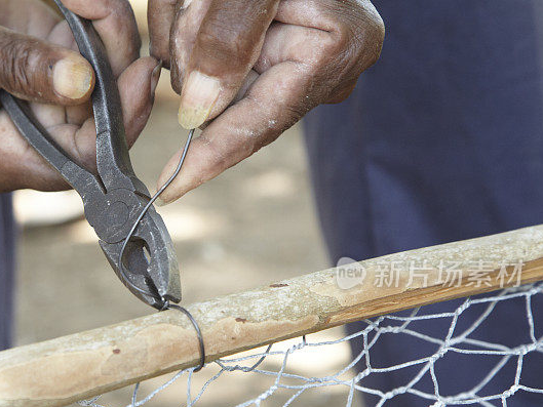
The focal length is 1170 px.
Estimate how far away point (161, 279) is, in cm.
55.4
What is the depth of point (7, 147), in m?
0.613
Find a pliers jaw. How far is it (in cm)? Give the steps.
Location: (147, 262)
Opposite edges: (136, 229), (163, 307)
Apparent size = √((163 − 136)² + (307 − 229)²) = 83 px
Physical size ≈ 4.0 cm
Depth = focal length × physical size / apparent size = 1170 × 4.0 / 83 = 56.4 cm
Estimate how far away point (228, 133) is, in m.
0.570
